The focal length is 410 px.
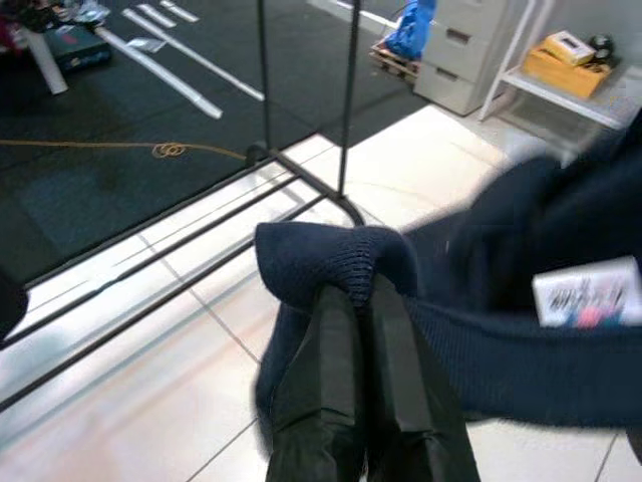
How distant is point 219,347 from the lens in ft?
2.87

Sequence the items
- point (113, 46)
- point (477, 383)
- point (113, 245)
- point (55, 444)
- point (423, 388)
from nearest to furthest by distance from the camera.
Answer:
point (423, 388) → point (477, 383) → point (55, 444) → point (113, 245) → point (113, 46)

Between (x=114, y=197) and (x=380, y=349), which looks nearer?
(x=380, y=349)

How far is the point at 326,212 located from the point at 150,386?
2.064 feet

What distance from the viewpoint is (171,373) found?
83.0 cm

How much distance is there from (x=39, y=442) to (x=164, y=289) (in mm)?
362

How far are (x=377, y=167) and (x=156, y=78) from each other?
93.3 centimetres

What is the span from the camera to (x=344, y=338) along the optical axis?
0.242 feet

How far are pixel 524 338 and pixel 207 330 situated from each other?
878mm

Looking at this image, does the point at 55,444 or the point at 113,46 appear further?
the point at 113,46

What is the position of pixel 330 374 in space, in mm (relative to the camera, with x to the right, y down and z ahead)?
(1, 22, 66)

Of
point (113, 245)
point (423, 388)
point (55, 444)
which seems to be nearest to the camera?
point (423, 388)

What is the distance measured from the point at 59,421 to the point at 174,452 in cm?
22.9

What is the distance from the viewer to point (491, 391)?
9.7 centimetres

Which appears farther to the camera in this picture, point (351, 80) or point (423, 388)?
point (351, 80)

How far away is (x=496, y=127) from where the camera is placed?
5.350 ft

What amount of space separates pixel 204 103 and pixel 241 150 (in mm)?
307

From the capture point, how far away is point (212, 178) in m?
1.21

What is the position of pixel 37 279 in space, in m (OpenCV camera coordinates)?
(-0.666, 0.095, 0.931)

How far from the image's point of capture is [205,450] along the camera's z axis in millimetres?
744

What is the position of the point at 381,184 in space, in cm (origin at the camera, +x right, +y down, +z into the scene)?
(17.7, -17.2, 129.1)

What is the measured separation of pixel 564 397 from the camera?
0.10 metres

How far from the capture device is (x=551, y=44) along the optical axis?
4.795 ft
